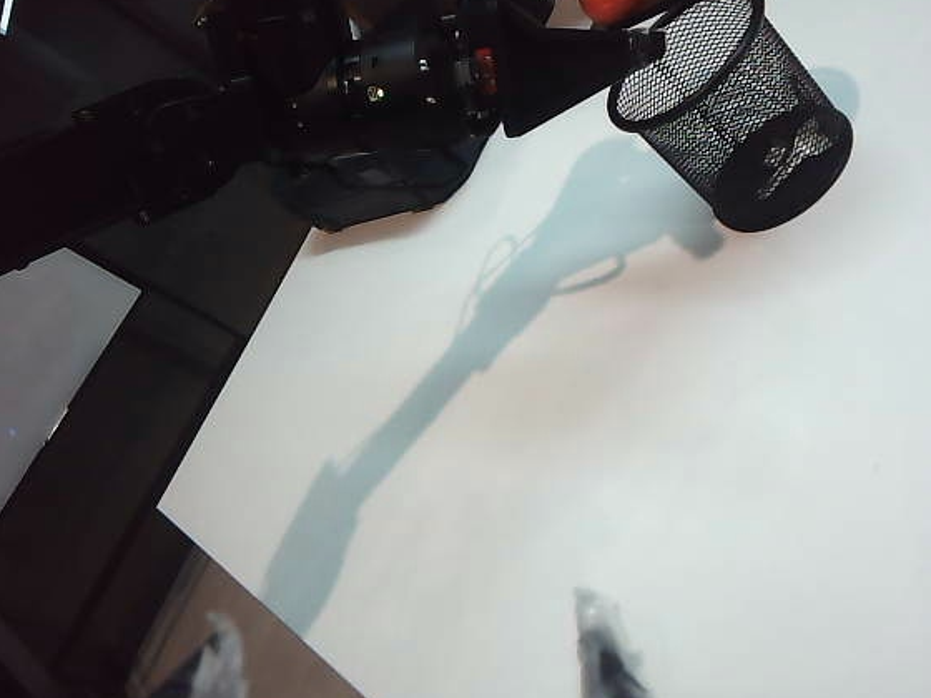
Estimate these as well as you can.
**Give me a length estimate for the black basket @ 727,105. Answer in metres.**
0.128m.

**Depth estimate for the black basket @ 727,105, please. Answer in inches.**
14.4in.

